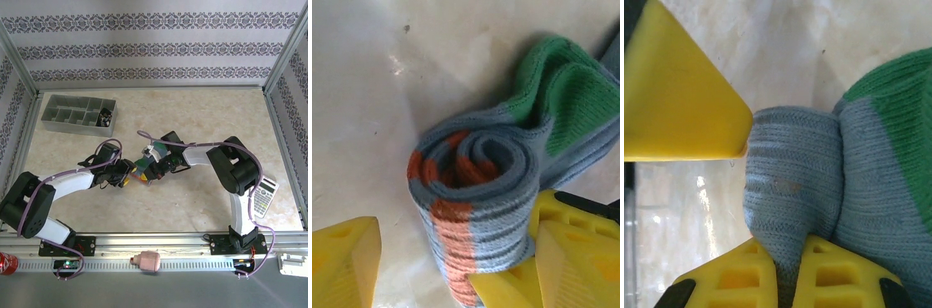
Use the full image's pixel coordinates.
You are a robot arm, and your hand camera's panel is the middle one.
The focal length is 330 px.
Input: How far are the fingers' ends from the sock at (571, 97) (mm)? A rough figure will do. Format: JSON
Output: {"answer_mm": 69}
